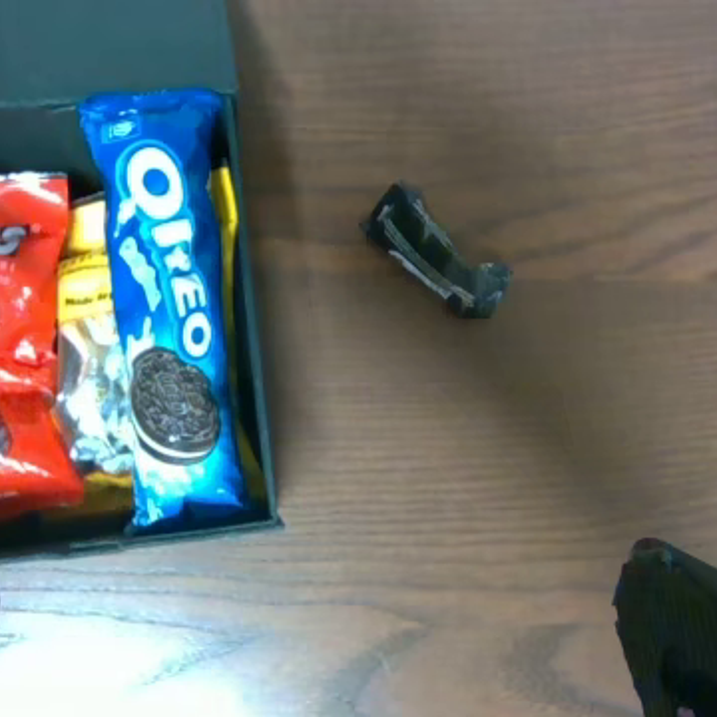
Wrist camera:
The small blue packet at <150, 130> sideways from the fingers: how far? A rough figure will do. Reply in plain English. The lateral offset of the small blue packet from the gripper fingertips is 0.06 m left.
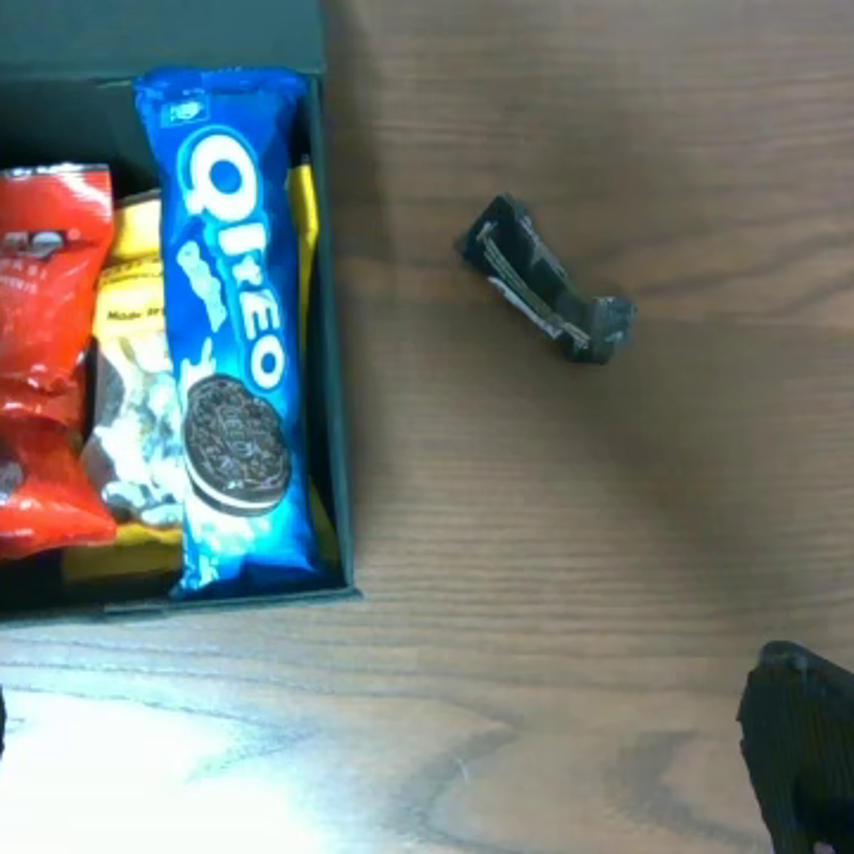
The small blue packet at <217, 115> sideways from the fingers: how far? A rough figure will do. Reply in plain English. The lateral offset of the small blue packet from the gripper fingertips is 0.05 m left.
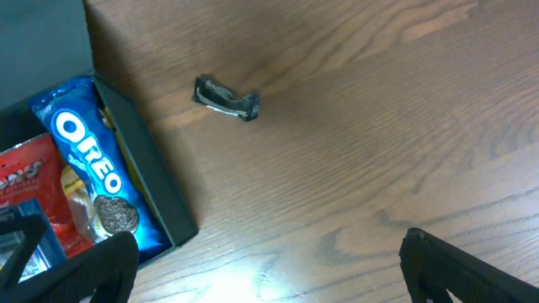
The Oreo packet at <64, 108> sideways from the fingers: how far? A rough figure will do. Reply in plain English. The lateral offset of the Oreo packet at <64, 108> from the gripper fingertips is 0.18 m left.
